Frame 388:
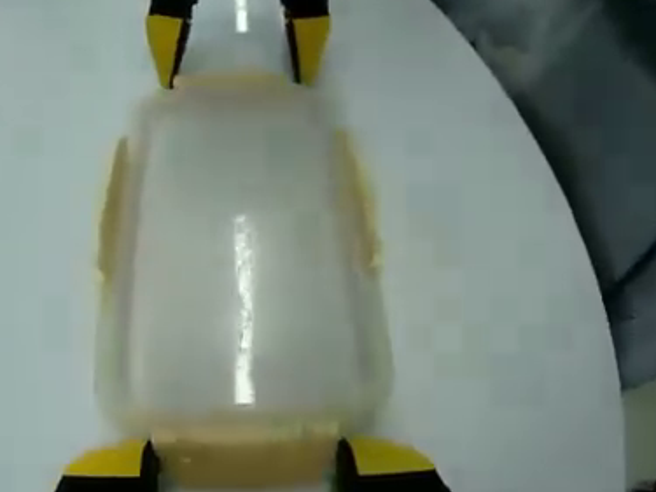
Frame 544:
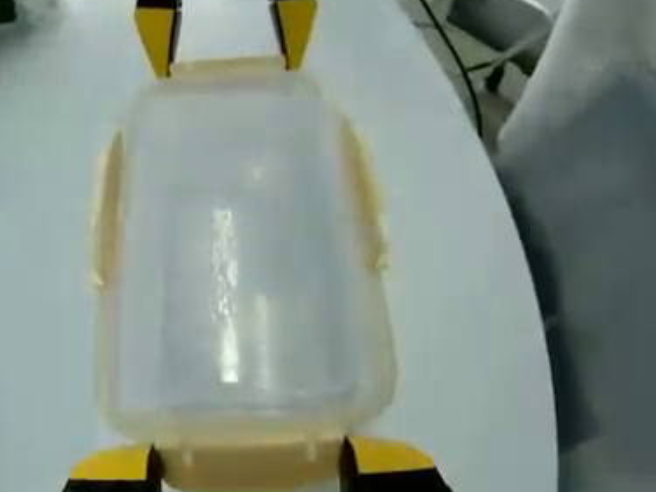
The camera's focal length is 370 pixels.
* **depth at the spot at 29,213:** 230 millimeters.
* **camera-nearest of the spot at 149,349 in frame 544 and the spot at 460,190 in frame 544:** The spot at 149,349 in frame 544.
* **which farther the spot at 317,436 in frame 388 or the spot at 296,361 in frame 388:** The spot at 296,361 in frame 388.
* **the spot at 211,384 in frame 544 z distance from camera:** 163 millimeters.
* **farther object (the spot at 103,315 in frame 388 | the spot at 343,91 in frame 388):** The spot at 343,91 in frame 388.
